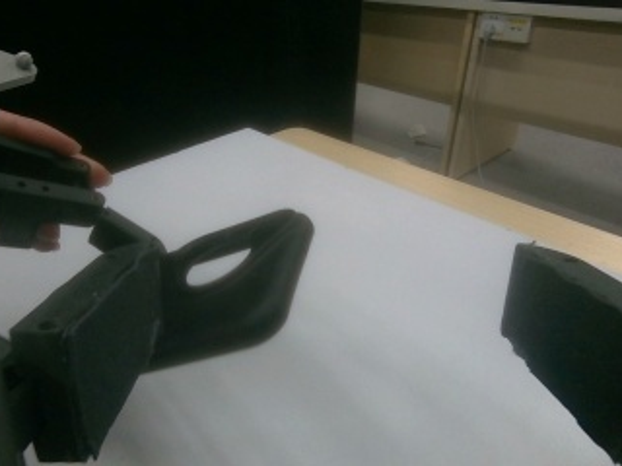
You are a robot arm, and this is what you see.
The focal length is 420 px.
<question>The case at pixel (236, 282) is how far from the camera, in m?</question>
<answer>roughly 0.151m</answer>
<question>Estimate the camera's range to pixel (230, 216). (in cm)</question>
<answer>roughly 42.5cm</answer>
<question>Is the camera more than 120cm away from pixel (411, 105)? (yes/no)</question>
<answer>yes</answer>
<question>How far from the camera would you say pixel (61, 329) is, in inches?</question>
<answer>roughly 2.4in</answer>
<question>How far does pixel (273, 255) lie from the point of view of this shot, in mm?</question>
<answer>roughly 156mm</answer>
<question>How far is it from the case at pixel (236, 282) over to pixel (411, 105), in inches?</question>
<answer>roughly 101.4in</answer>
